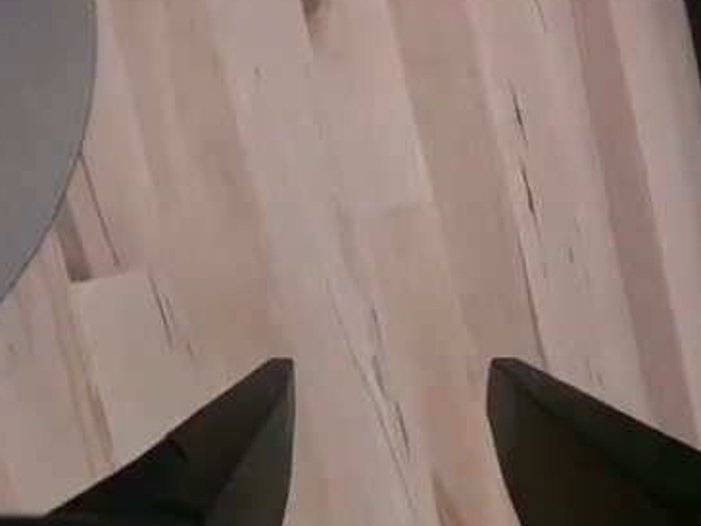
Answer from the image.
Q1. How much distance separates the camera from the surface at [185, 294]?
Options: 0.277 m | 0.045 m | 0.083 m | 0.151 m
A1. 0.277 m

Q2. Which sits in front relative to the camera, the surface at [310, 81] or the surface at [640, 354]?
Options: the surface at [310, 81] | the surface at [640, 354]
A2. the surface at [310, 81]

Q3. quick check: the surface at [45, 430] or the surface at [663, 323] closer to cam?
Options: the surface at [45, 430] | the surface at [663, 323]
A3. the surface at [45, 430]

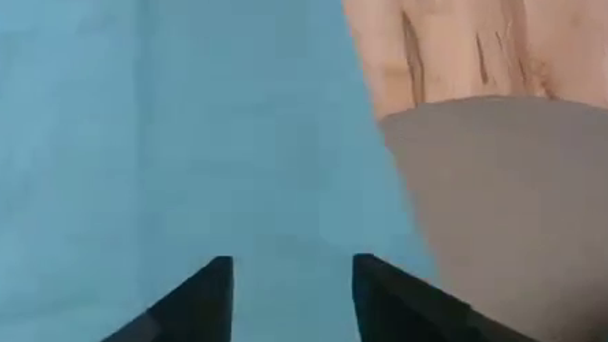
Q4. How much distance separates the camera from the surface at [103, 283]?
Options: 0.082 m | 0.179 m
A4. 0.179 m

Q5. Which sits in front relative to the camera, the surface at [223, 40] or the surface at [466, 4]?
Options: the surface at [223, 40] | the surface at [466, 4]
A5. the surface at [223, 40]

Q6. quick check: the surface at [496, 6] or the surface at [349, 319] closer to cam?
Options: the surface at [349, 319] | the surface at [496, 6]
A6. the surface at [349, 319]

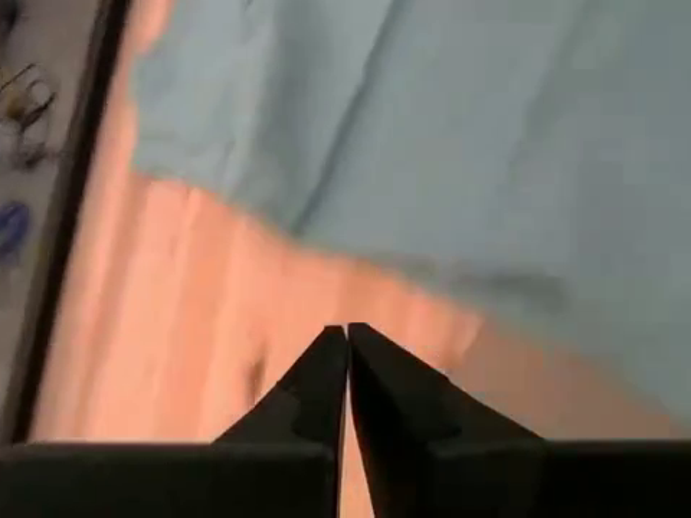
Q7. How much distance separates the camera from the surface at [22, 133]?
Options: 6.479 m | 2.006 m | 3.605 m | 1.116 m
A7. 2.006 m

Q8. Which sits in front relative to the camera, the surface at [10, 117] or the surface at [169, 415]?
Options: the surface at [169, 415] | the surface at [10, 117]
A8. the surface at [169, 415]

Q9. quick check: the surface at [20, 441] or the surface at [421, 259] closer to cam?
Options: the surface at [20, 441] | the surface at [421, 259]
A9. the surface at [421, 259]

